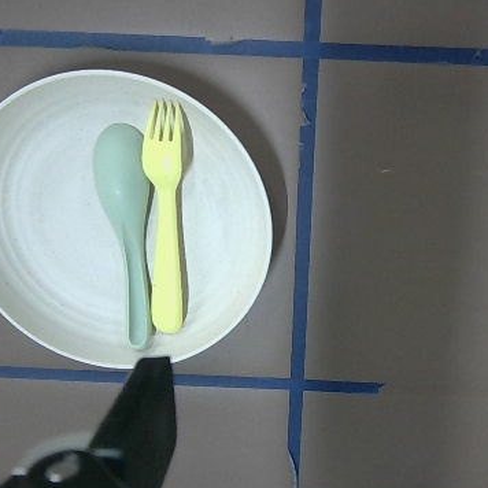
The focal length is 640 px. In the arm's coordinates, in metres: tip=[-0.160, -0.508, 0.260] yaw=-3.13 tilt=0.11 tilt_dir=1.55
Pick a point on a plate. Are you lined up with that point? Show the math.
Plate: pixel (28, 259)
Where the gripper would land: (345, 149)
Error right in the picture ≈ -0.212 m
Error up in the picture ≈ -0.069 m
Picture right, in the arm's axes = (cos(yaw), sin(yaw)) = (cos(-3.13), sin(-3.13)) = (-1.000, -0.012)
Picture up, in the arm's axes = (-sin(yaw), cos(yaw)) = (0.012, -1.000)
Move = error right × picture right + error up × picture up = -0.212 × (-1.000, -0.012) + (-0.069) × (0.012, -1.000) = (0.211, 0.072) m
Target = tip + move = (-0.160, -0.508) + (0.211, 0.072) = (0.051, -0.436) m
Distance to move = √(0.211² + 0.072²) = 0.223 m
Lined up (within 0.02 m)? 0.223 ≥ 0.02, so no
